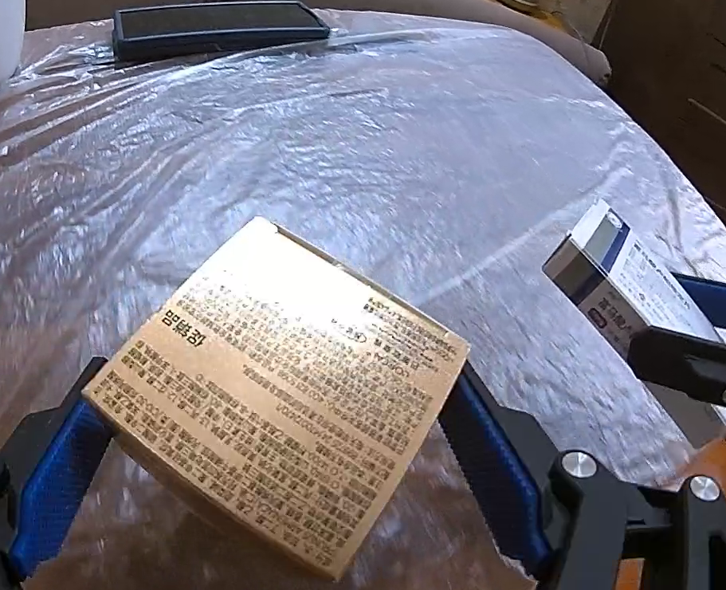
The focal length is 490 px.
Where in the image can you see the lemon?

I don't see a lemon.

